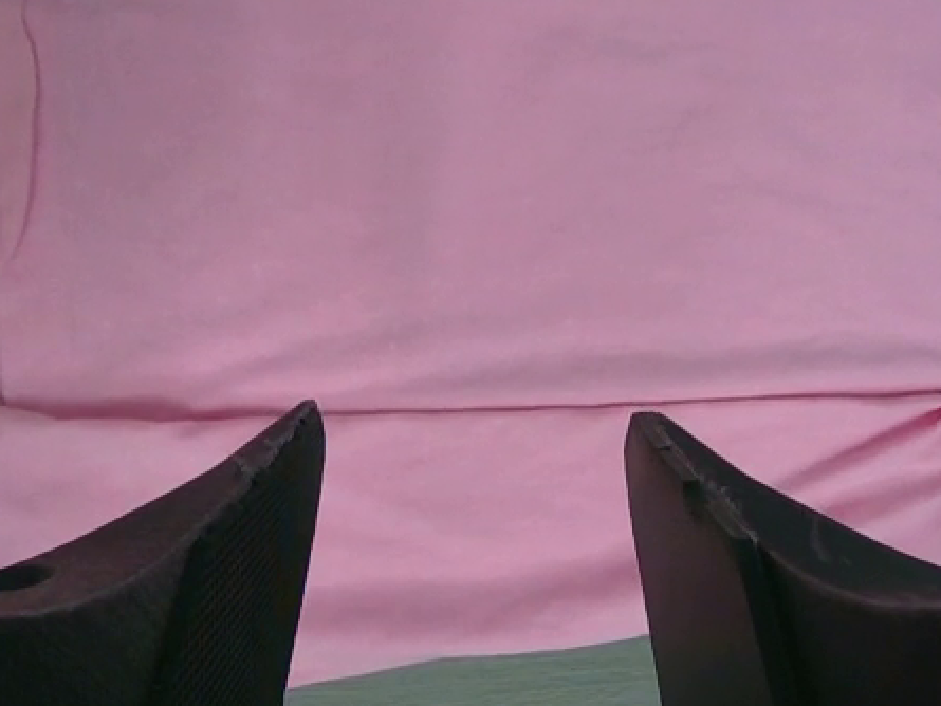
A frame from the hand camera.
For alignment with the pink t-shirt @ (493,134), what lateral step should the arm take? Answer: Right: 0.1in.
How far forward must the end effector still travel before its fingertips draw even with the pink t-shirt @ (493,134)? Answer: 5.5in.
